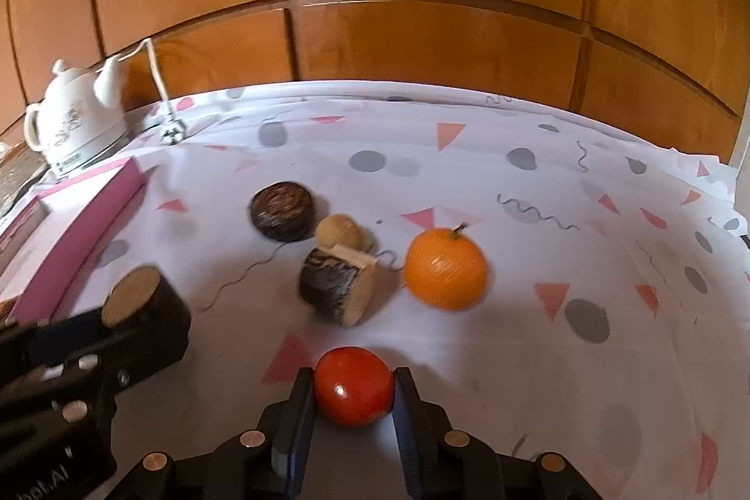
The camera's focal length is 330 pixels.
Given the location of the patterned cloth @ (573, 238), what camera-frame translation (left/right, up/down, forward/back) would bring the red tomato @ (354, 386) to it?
right 0.151 meters / up 0.067 meters / forward 0.081 meters
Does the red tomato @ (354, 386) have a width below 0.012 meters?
no
